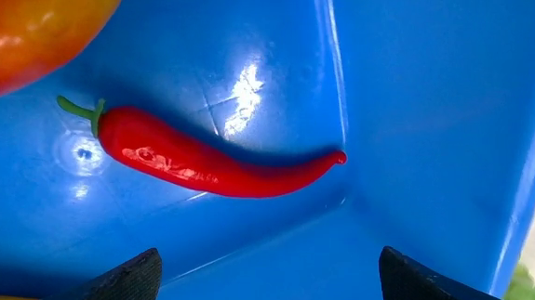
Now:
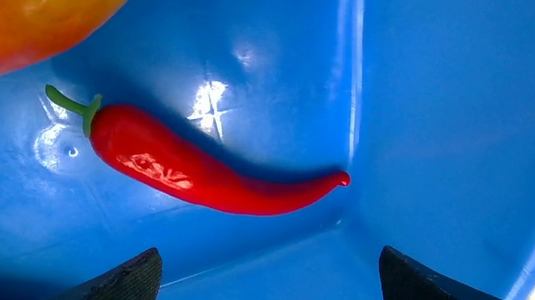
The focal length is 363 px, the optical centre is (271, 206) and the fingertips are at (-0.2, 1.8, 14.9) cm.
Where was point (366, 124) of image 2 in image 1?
[353, 104]
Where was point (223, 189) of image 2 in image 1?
[223, 174]
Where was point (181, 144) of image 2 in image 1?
[181, 137]
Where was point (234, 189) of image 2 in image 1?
[233, 174]
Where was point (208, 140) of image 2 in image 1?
[206, 132]
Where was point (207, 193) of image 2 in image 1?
[210, 180]
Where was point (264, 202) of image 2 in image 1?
[266, 186]
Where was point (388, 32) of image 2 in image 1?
[359, 15]
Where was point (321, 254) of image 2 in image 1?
[327, 232]
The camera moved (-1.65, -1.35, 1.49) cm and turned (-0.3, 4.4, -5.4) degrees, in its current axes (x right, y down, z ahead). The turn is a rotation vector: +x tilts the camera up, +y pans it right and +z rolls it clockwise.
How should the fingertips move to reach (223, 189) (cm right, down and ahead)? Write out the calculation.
In image 1: (223, 174)
Lens distortion: small
Corrected for the turn = (223, 174) rotated by (0.3, -4.4, 5.4) degrees = (198, 166)
Parallax in x = 198 − 223 = -25 px
Pixels from centre = 198 − 271 = -73 px
Depth = (focal length × move right − pixels from centre × move ahead) ÷ parallax = (363 × (-1.65) − (-73) × 1.49) ÷ (-25) = (-598.95 − (-108.77)) ÷ (-25) = -490.18 ÷ (-25) = 19.6 cm
Right of the camera = (x − centre x) × depth ÷ focal length = (223 − 271) × 19.6 ÷ 363 = -2.6 cm
Down from the camera = (y − centre y) × depth ÷ focal length = (189 − 206) × 19.6 ÷ 363 = -0.9 cm
Offset = (right, down, depth) − fingertips = (-2.6, -0.9, 19.6) − (-0.2, 1.8, 14.9) = (-2.4, -2.7, 4.7) cm
Between the fingers? no
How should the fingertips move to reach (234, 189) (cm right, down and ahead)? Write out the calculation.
In image 1: (233, 174)
Lens distortion: small
Corrected for the turn = (233, 174) rotated by (0.3, -4.4, 5.4) degrees = (208, 167)
Parallax in x = 208 − 234 = -26 px
Pixels from centre = 208 − 271 = -63 px
Depth = (focal length × move right − pixels from centre × move ahead) ÷ parallax = (363 × (-1.65) − (-63) × 1.49) ÷ (-26) = (-598.95 − (-93.87)) ÷ (-26) = -505.08 ÷ (-26) = 19.4 cm
Right of the camera = (x − centre x) × depth ÷ focal length = (234 − 271) × 19.4 ÷ 363 = -2.0 cm
Down from the camera = (y − centre y) × depth ÷ focal length = (189 − 206) × 19.4 ÷ 363 = -0.9 cm
Offset = (right, down, depth) − fingertips = (-2.0, -0.9, 19.4) − (-0.2, 1.8, 14.9) = (-1.8, -2.7, 4.5) cm
Between the fingers? no
